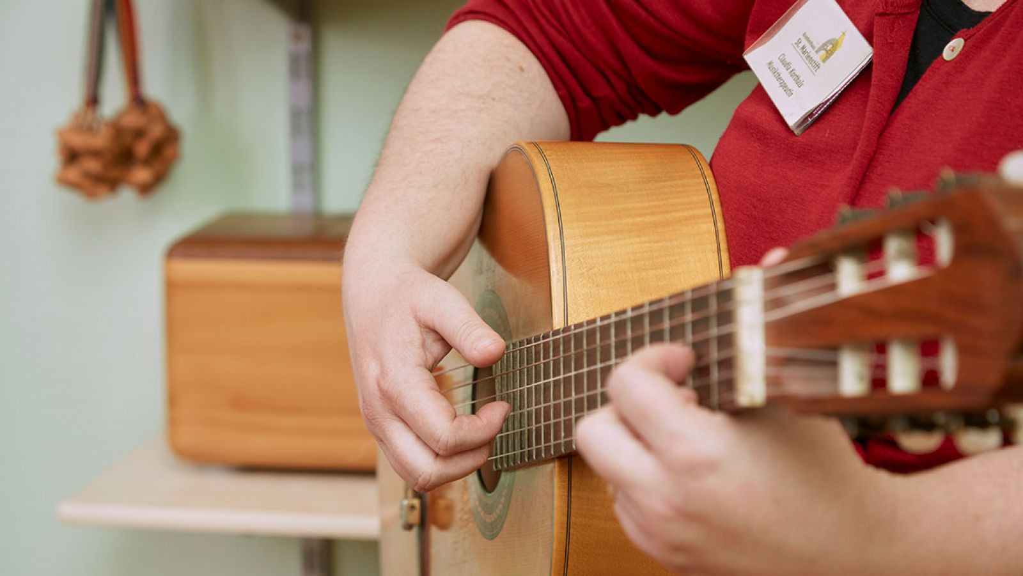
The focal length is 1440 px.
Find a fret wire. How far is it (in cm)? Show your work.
Location: (519, 406)
Endpoints: (516, 463), (522, 349)
Apparent size = √((522 - 516)² + (463 - 349)²) = 114 px
True size ≈ 6.9 cm
Depth = focal length × true size / apparent size = 1440 × 6.9 / 114 = 87.2 cm
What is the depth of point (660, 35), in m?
1.02
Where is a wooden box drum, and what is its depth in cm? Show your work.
Location: (262, 347)
Endpoints: (243, 214), (279, 465)
Apparent size = √((279 - 243)² + (465 - 214)²) = 254 px
True size ≈ 22.9 cm
Depth = focal length × true size / apparent size = 1440 × 22.9 / 254 = 129.8 cm
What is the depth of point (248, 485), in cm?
132.4
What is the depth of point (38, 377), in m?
1.55
